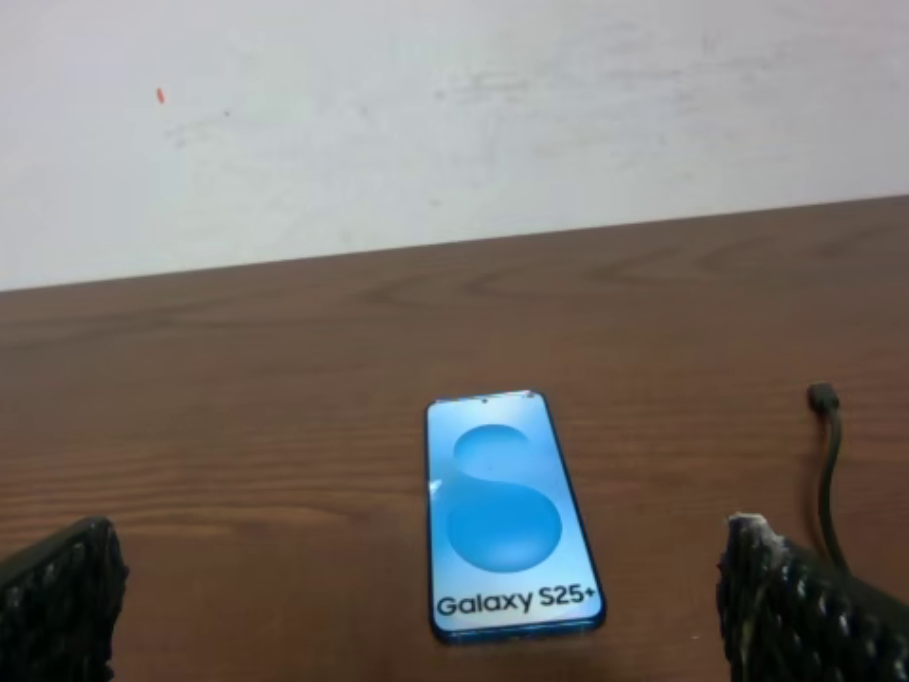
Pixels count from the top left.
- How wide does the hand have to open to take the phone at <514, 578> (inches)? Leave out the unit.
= 2.8
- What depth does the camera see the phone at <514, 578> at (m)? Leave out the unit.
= 0.270
